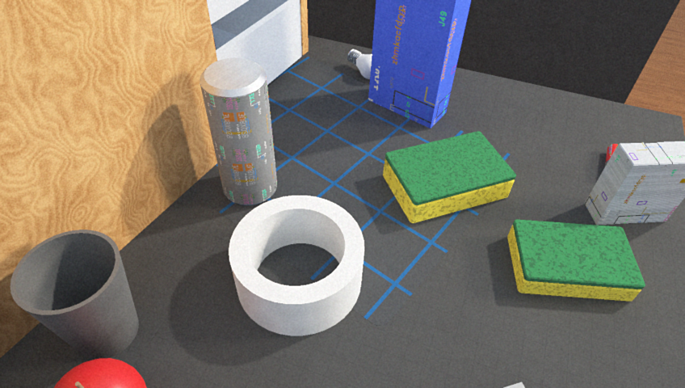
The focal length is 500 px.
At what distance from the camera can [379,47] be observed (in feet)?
1.783

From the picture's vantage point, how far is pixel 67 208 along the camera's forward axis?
374mm

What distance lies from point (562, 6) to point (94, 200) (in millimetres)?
769

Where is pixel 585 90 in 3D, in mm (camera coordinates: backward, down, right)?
(-906, -188, 440)

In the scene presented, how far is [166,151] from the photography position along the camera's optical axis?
44.6 centimetres

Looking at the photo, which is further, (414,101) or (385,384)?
(414,101)

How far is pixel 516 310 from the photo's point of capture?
413 millimetres

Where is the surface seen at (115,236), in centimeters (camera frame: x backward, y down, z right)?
(-43.1, 3.7, -19.6)

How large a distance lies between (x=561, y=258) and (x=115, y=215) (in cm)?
37.7

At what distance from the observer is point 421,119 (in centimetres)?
56.8

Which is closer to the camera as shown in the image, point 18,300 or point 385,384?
point 18,300

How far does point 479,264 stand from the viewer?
0.443m

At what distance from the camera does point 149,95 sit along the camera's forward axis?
0.402 m

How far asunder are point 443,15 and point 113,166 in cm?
32.4

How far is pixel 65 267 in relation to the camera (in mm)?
363

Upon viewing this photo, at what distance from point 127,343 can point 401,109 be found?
0.371 metres

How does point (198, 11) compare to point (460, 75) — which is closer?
point (198, 11)

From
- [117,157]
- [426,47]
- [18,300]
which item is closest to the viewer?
[18,300]

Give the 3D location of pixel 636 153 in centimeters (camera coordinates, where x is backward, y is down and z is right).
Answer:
(-42.9, -3.5, 25.3)

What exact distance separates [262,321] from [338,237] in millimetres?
91

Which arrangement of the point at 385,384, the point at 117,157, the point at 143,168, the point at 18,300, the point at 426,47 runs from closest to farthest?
the point at 18,300
the point at 385,384
the point at 117,157
the point at 143,168
the point at 426,47

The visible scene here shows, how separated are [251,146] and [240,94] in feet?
0.177

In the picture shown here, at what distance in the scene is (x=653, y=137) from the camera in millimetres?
569
